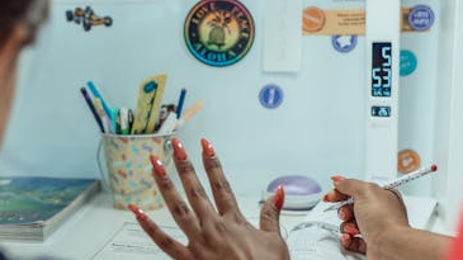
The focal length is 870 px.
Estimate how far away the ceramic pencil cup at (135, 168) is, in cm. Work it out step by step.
Edges: (144, 134), (144, 211)
Actual size ≈ 10.8 cm
Size in pixels = 211 - 134 = 77 px
Depth = focal length × actual size / size in pixels = 870 × 10.8 / 77 = 122.0 cm
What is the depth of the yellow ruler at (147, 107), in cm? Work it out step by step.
Edges: (155, 74), (142, 134)
Actual size ≈ 8.6 cm
Size in pixels = √((155 - 142)² + (134 - 74)²) = 61 px
Depth = focal length × actual size / size in pixels = 870 × 8.6 / 61 = 122.7 cm
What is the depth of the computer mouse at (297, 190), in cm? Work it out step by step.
Edges: (265, 191), (323, 191)
Actual size ≈ 8.0 cm
Size in pixels = 323 - 265 = 58 px
Depth = focal length × actual size / size in pixels = 870 × 8.0 / 58 = 120.0 cm
